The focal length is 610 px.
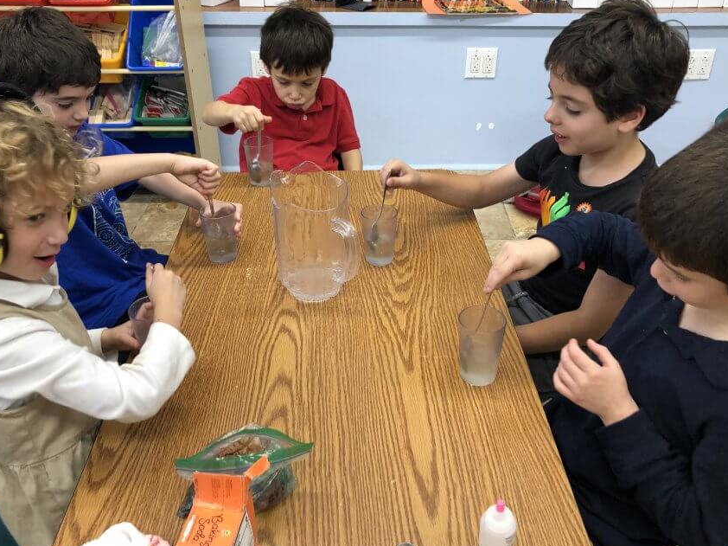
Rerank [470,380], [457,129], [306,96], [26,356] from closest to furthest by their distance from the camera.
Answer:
1. [26,356]
2. [470,380]
3. [306,96]
4. [457,129]

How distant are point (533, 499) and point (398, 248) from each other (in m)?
0.69

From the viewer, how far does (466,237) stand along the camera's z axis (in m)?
1.45

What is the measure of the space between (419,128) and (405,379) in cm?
264

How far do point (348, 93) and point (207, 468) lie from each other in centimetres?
285

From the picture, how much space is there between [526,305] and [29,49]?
4.55ft

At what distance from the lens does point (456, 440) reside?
92cm

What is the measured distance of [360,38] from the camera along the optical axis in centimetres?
313

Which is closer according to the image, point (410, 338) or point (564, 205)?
point (410, 338)

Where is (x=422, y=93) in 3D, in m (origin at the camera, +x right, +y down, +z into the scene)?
(0.32, -0.98, 3.32)

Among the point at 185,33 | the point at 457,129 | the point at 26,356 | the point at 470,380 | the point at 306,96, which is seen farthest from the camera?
the point at 457,129

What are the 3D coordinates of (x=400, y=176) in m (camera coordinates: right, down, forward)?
(0.09, -0.24, 1.52)

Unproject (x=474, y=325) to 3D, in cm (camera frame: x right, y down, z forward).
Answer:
(18, 9, 101)

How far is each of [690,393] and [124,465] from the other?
0.80 metres

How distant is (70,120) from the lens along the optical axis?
1.54 metres

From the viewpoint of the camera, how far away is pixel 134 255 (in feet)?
5.62

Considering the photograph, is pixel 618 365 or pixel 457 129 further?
pixel 457 129

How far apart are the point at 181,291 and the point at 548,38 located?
271cm

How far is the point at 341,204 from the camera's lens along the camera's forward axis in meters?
1.44

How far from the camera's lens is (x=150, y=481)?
842 millimetres

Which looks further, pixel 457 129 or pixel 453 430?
pixel 457 129

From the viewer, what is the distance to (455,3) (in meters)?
3.11

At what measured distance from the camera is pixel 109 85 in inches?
123
